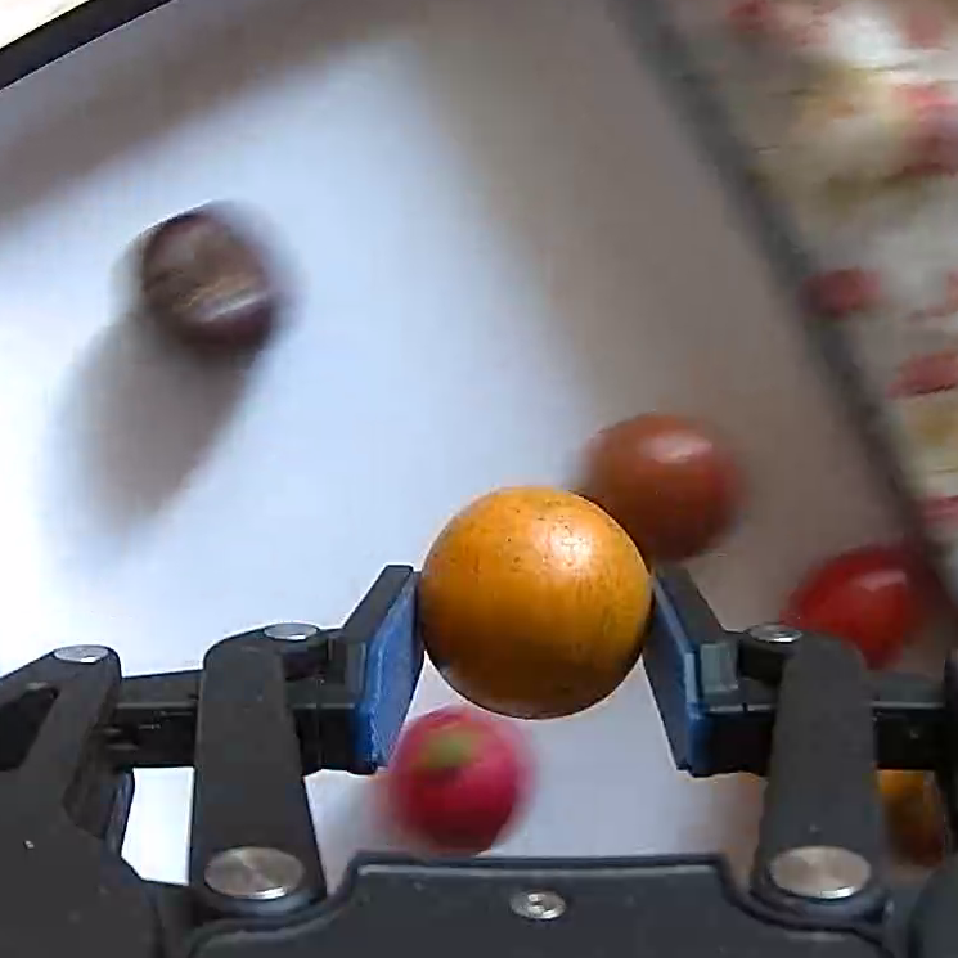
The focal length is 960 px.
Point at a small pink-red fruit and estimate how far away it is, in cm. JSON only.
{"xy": [459, 779], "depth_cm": 19.4}
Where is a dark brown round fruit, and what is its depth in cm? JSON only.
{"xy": [210, 296], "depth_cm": 20.9}
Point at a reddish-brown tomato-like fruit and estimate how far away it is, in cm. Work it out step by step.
Position in the image: (660, 485)
Opposite edges: (611, 425), (719, 539)
Size in the image = √((719 - 611)² + (539 - 425)²) = 157 px
Real size ≈ 3.7 cm
Distance = focal length × real size / size in the image = 960 × 3.7 / 157 = 22.6 cm
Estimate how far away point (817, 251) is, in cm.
23.2
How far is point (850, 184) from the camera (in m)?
0.23
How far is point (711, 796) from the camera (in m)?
0.23
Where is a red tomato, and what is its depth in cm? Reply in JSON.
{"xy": [860, 603], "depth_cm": 21.5}
